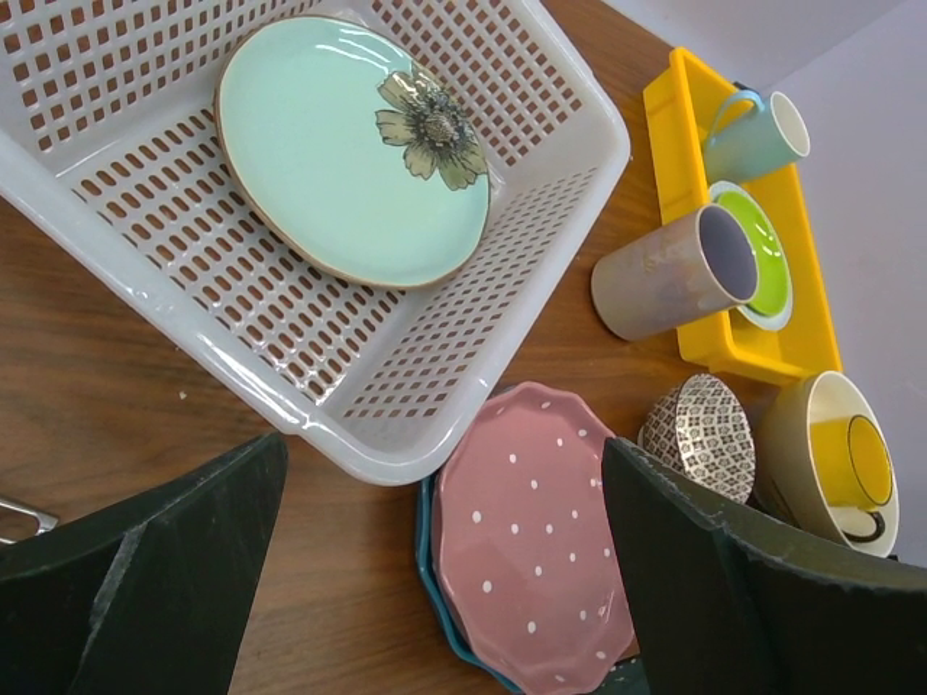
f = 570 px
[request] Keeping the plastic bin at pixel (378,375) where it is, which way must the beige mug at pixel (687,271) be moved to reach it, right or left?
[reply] left
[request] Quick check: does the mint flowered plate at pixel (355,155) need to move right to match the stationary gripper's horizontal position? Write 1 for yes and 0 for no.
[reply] 1
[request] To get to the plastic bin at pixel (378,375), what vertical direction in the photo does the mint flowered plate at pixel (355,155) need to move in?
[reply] down
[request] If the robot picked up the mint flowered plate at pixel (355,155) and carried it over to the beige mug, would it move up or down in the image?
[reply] down
